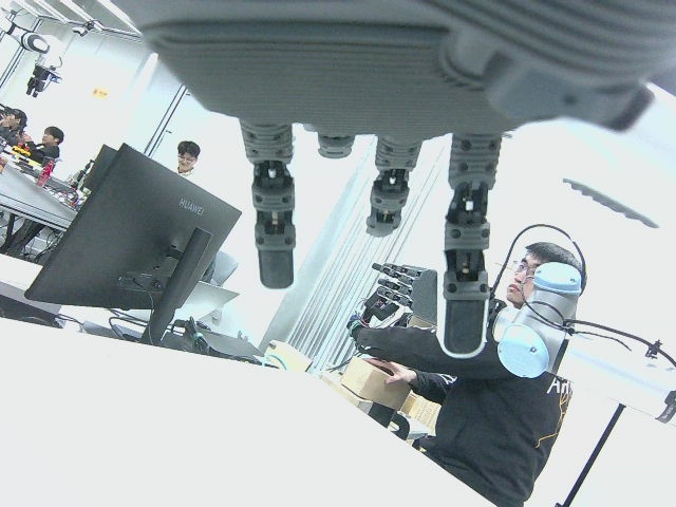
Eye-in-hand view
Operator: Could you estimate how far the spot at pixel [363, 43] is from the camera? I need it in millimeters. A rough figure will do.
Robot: 75 millimetres
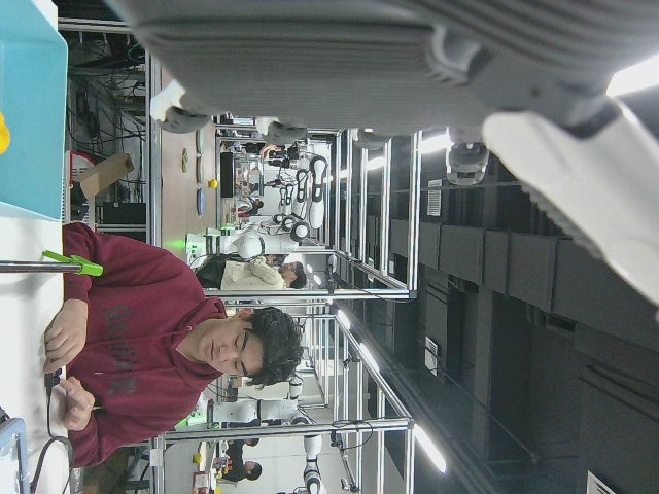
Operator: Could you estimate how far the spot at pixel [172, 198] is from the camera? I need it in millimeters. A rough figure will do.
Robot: 2366 millimetres
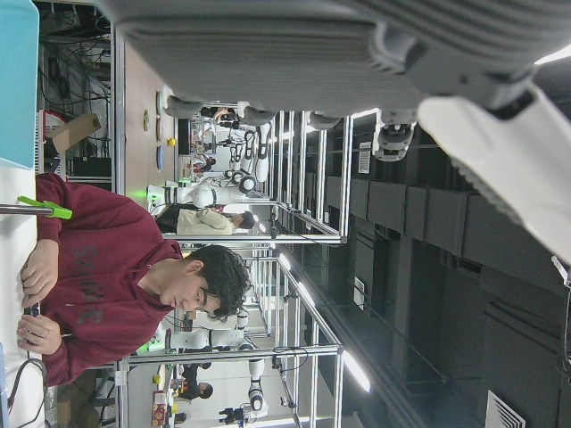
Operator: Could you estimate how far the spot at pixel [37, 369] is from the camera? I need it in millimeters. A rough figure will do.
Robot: 1059 millimetres
